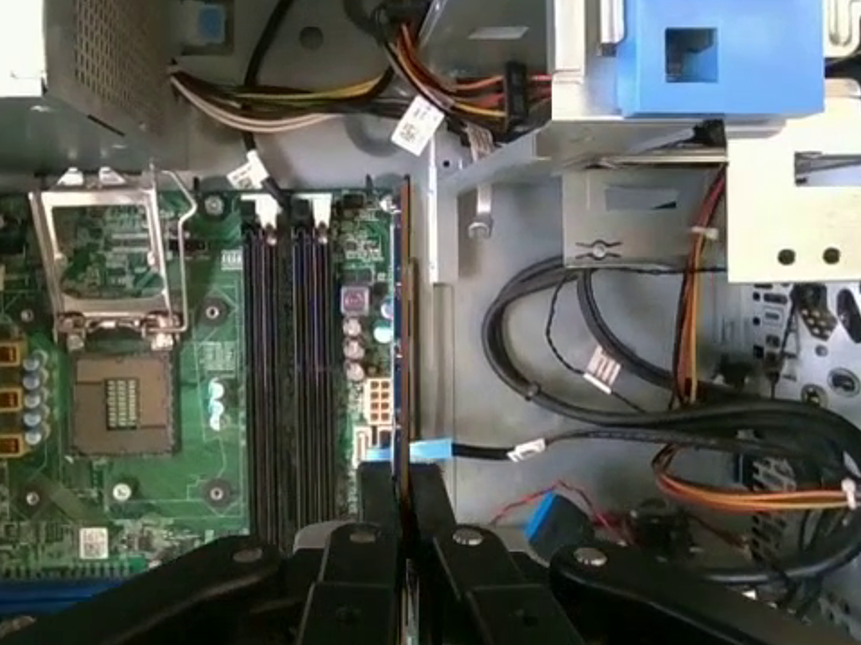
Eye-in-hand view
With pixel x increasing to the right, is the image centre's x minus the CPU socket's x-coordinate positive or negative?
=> positive
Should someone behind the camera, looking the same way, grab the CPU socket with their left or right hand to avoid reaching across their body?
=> left
